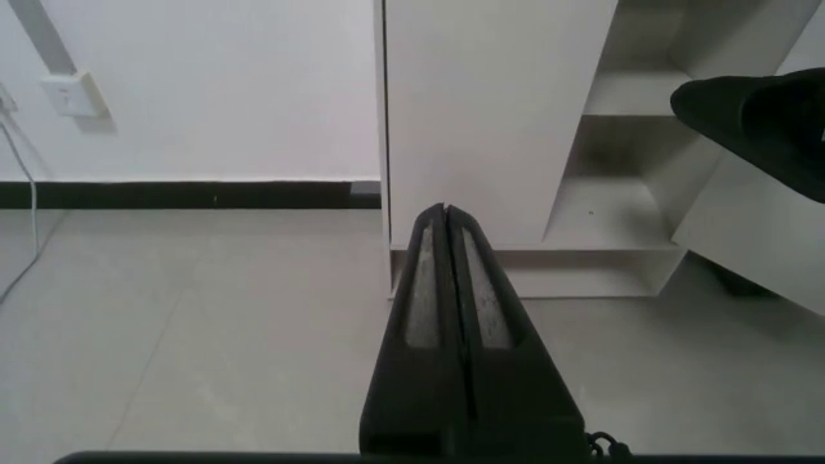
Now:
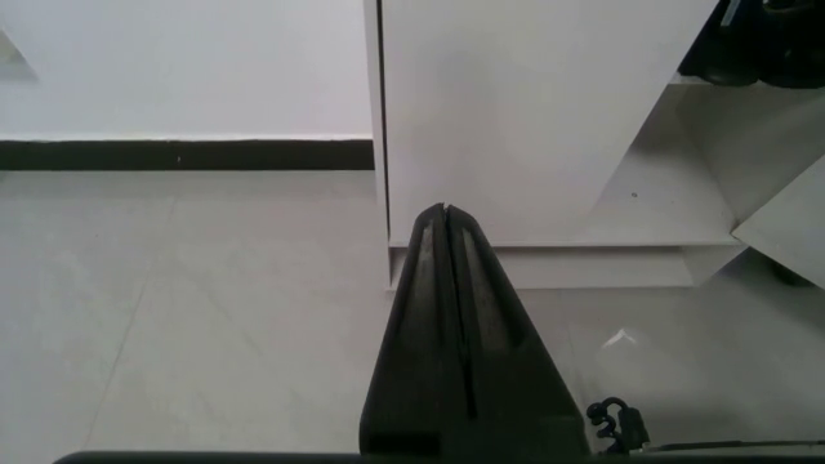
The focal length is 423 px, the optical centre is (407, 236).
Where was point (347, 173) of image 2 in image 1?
[355, 211]
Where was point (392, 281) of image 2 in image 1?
[393, 289]
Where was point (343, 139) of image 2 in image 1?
[353, 180]
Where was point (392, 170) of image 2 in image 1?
[393, 181]
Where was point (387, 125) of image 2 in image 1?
[389, 137]
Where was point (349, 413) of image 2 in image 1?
[355, 396]
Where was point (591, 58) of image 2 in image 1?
[528, 88]
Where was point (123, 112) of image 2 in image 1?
[176, 158]
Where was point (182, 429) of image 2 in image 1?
[208, 409]
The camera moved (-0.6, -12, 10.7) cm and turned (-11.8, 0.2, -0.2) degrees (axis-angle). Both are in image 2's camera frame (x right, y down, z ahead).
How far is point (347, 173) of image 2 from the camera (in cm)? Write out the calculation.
Same point in image 1: (355, 211)
Lens distortion: small
Without the rotation = (355, 211) rotated by (11.8, -0.2, 0.2) degrees = (352, 121)
Disparity in y = 121 - 173 = -52 px
Pixels from centre = 121 - 236 = -115 px
Depth = (focal length · move down - pixels from centre · move ahead) / disparity = (423 · (-12) - (-115) · 10.7) / (-52) = (-5076 - (-1230.5)) / (-52) = -3845.5 / (-52) = 74.0 cm
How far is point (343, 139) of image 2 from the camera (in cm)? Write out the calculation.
Same point in image 1: (353, 180)
Lens distortion: small
Without the rotation = (353, 180) rotated by (11.8, -0.2, 0.2) degrees = (349, 87)
Disparity in y = 87 - 139 = -52 px
Pixels from centre = 87 - 236 = -149 px
Depth = (focal length · move down - pixels from centre · move ahead) / disparity = (423 · (-12) - (-149) · 10.7) / (-52) = (-5076 - (-1594.3)) / (-52) = -3481.7 / (-52) = 67.0 cm
